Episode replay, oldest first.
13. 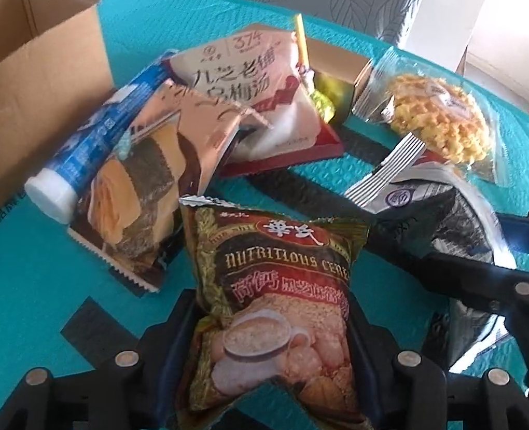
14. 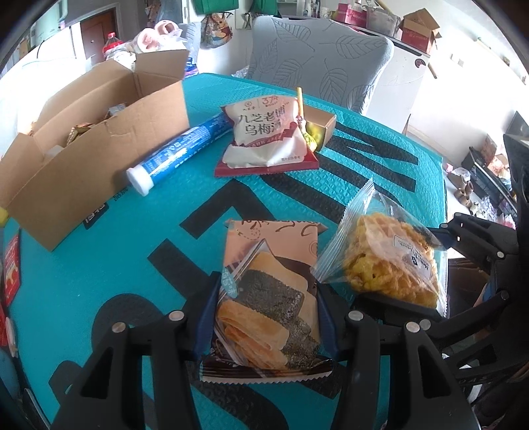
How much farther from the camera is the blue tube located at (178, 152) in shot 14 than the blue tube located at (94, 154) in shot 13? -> 0.034 meters.
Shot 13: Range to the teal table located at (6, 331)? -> Approx. 0.117 meters.
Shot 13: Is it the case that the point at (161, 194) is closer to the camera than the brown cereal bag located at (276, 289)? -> No.
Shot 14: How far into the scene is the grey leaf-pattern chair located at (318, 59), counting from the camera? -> Approx. 0.414 meters.
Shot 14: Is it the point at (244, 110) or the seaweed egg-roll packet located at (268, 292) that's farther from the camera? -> The point at (244, 110).
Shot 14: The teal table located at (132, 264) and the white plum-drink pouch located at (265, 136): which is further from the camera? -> The white plum-drink pouch.
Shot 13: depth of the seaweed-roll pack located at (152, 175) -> Approx. 0.142 meters.
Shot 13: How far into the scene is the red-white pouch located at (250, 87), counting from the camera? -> Approx. 0.167 meters.
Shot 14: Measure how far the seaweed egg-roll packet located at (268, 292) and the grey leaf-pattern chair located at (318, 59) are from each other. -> Approx. 0.600 meters.
